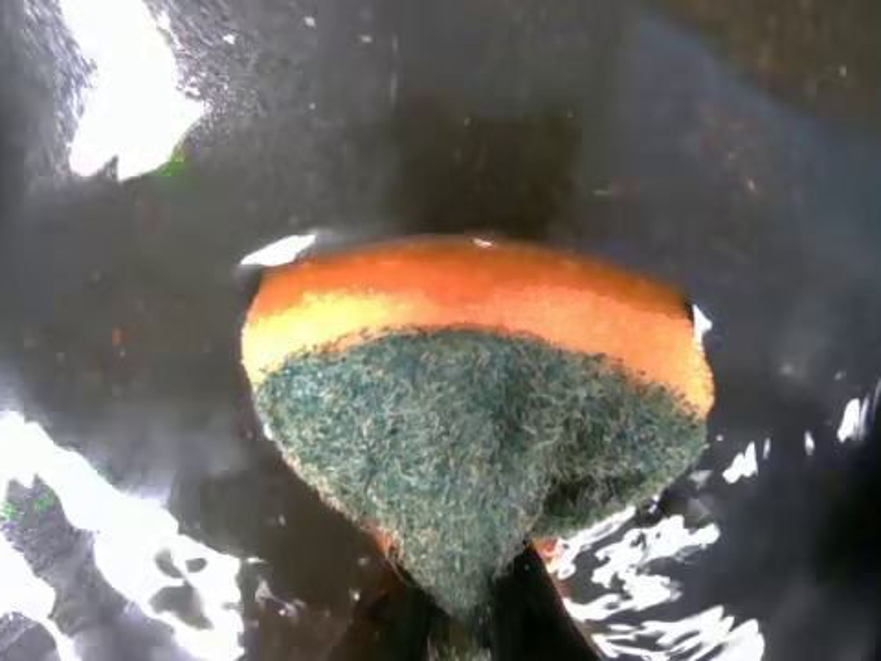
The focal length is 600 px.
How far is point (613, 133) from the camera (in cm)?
8.2
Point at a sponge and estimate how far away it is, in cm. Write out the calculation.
Location: (483, 395)
Edge pixels: (316, 490), (617, 268)
Span in the image = √((617 − 316)² + (490 − 268)²) = 374 px
Actual span ≈ 4.9 cm
Distance = focal length × actual span ÷ span in the image = 600 × 4.9 ÷ 374 = 7.9 cm
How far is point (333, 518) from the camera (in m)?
0.092
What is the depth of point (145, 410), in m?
0.086
